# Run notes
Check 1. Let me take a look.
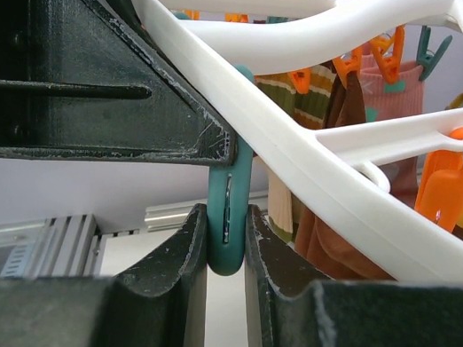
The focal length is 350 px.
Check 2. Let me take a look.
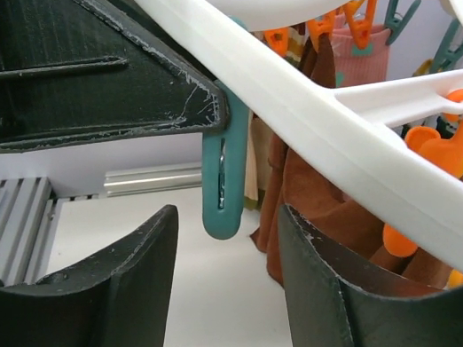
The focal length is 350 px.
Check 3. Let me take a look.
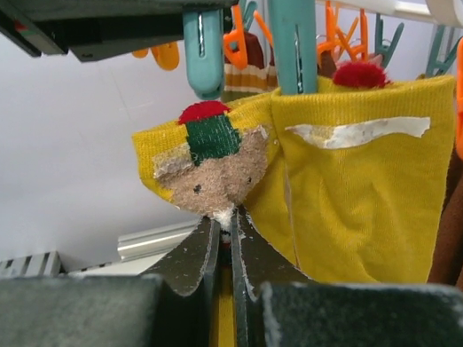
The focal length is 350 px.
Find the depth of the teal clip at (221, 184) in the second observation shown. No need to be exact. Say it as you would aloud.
One hundred eighteen millimetres.
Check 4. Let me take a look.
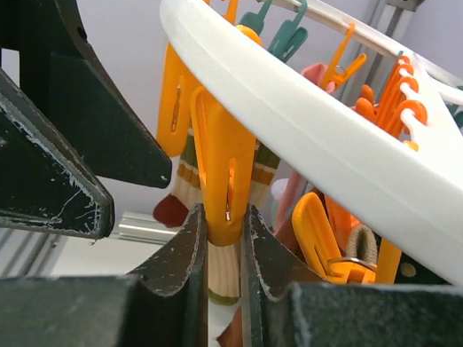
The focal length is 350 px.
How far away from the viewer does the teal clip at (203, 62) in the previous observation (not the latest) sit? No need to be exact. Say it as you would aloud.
One hundred forty-three millimetres.
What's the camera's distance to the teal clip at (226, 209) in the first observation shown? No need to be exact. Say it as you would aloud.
One hundred twenty-five millimetres.
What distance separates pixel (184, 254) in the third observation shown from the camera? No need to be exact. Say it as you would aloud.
Ninety-three millimetres.
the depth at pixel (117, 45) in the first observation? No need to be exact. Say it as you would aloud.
One hundred thirteen millimetres.
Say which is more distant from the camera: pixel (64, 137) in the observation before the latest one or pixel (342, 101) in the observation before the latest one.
Pixel (64, 137) in the observation before the latest one.
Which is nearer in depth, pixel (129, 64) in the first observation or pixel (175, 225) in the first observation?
Pixel (129, 64) in the first observation.
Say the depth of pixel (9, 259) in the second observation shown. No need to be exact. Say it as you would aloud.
Five hundred nine millimetres.
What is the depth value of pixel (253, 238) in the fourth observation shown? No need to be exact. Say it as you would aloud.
One hundred four millimetres.
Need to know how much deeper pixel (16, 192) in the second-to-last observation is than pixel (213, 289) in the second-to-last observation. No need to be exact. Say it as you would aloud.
Four hundred seventy-four millimetres.
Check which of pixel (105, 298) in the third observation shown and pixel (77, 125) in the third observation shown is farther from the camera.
Pixel (77, 125) in the third observation shown.
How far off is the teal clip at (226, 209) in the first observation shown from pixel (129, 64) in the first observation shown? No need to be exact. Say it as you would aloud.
Fifty-nine millimetres.
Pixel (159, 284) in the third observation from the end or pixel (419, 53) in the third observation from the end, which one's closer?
Pixel (159, 284) in the third observation from the end.
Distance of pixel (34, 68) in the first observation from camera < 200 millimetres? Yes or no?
Yes.
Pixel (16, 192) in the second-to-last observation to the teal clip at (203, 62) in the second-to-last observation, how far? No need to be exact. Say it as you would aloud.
Five hundred twenty-four millimetres.
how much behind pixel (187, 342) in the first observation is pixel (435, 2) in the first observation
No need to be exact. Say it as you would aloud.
One hundred fourteen millimetres.
